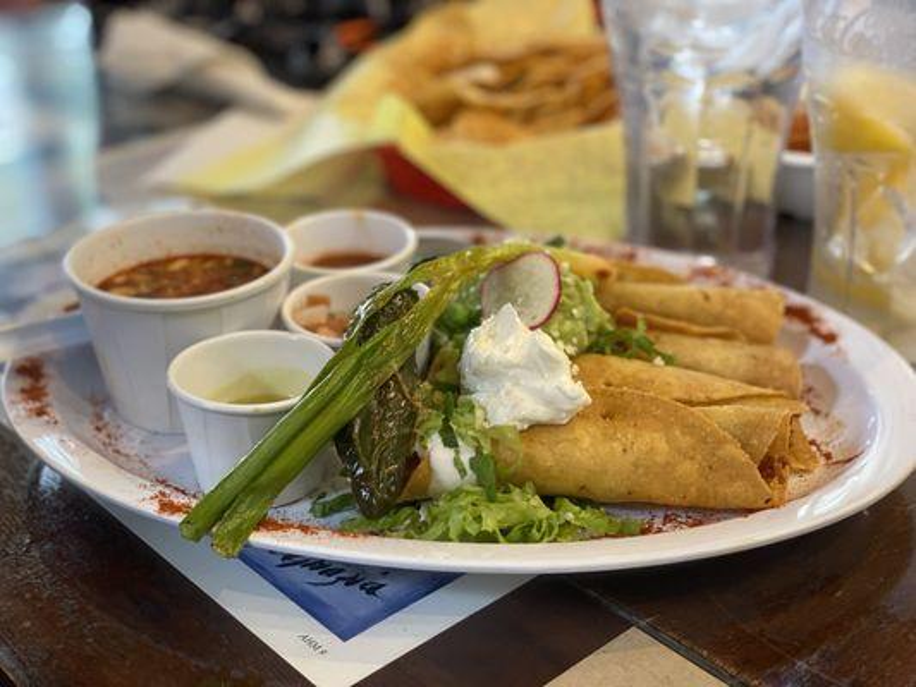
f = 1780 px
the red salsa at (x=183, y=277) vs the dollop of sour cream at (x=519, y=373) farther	red salsa
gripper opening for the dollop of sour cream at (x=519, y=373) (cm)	4.6
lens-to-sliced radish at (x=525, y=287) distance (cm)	68.1
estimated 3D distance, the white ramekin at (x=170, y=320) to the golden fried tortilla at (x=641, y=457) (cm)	19.2
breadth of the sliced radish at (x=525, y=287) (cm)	3.0
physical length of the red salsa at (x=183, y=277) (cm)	7.0
